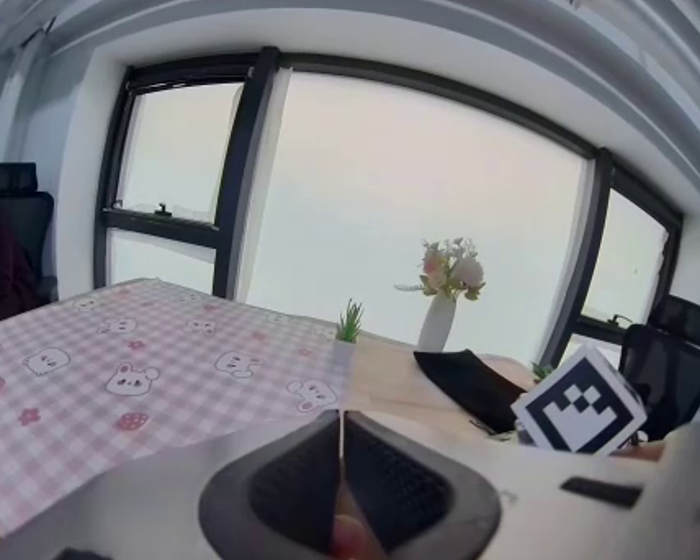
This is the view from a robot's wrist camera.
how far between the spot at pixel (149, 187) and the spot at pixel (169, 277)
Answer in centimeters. Close to 52.2 centimeters.
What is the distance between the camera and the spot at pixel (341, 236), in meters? About 1.094 meters from the camera.
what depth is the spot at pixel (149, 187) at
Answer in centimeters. Estimated at 109.4 centimeters.
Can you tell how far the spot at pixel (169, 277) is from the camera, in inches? Somewhere near 45.1 inches.
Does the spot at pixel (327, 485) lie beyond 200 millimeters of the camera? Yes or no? No
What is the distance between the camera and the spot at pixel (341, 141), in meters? The spot at pixel (341, 141) sits about 1.021 meters away.
